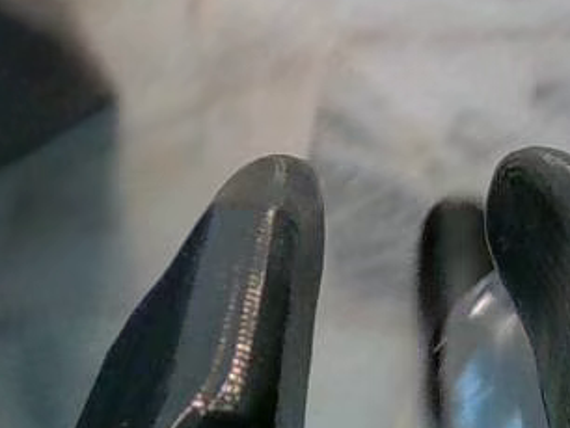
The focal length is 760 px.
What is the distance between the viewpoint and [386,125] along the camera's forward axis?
0.635m

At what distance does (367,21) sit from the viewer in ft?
2.071

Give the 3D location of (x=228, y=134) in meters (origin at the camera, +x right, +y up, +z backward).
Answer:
(-0.048, 0.069, -0.659)

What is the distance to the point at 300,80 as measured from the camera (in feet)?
2.114

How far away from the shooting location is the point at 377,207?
642mm

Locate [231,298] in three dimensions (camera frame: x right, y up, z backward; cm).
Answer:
(-0.4, -0.7, -6.8)

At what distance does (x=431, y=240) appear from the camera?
0.619 metres

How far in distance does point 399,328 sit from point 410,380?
0.145 ft

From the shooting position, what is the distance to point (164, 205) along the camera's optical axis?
675 mm

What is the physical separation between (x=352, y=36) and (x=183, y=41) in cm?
14.8

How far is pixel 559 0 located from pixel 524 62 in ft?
0.197

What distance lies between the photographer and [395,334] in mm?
646

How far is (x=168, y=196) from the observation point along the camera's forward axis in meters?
0.673

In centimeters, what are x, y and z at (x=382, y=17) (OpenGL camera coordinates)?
(8.3, 16.7, -62.9)

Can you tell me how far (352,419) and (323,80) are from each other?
0.287 meters

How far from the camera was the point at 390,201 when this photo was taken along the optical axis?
2.098 ft
